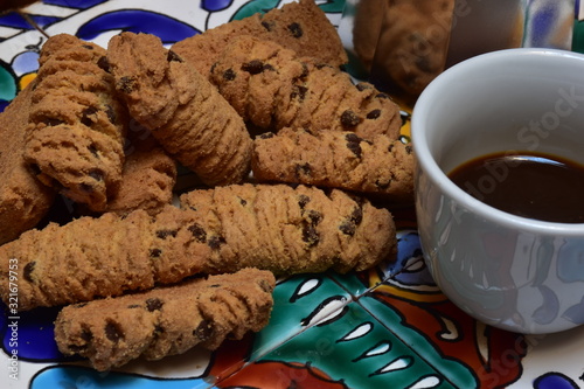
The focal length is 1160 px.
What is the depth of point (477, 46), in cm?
44.0
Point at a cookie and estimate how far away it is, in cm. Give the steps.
Position in the image: (167, 318)
Opposite edges: (57, 341), (270, 297)
Apparent span = sqrt((270 - 57)^2 + (341 - 297)^2) = 217 px
Actual span: about 6.6 cm
Distance from the camera = focal length * actual span / apparent span = 1160 * 6.6 / 217 = 35.3 cm
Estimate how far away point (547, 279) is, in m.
0.336
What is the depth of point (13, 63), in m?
0.464
